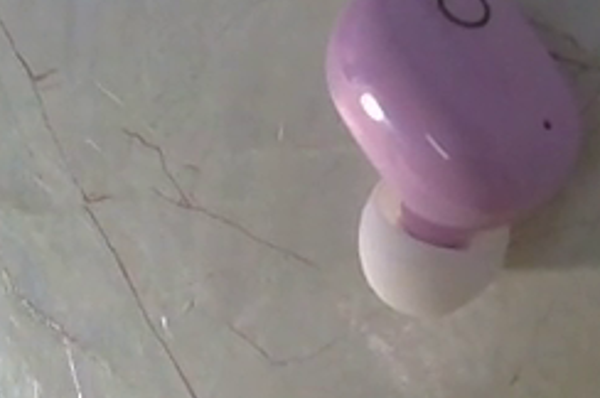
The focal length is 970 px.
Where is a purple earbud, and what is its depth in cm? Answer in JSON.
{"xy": [456, 104], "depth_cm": 6.8}
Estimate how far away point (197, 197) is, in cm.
9.9
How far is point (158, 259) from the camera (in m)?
0.104
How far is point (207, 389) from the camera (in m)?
0.105
